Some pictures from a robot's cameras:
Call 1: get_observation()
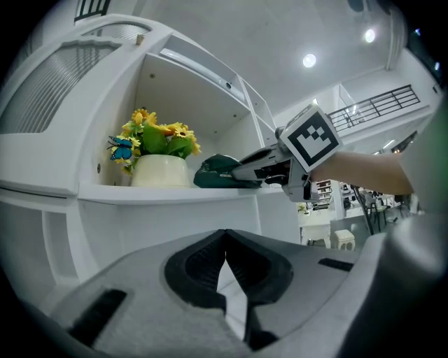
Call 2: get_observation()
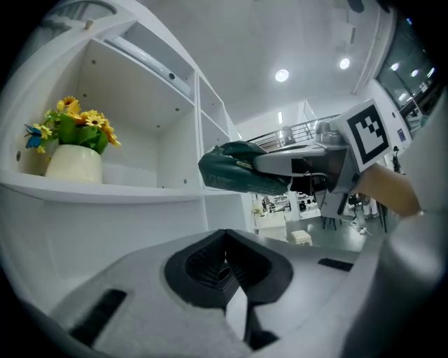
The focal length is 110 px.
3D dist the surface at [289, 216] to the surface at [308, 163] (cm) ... 505
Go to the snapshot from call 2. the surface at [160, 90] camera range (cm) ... 24
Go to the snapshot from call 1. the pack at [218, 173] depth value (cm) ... 24
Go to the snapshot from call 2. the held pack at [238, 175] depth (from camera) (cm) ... 17
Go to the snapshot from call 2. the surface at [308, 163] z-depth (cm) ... 11
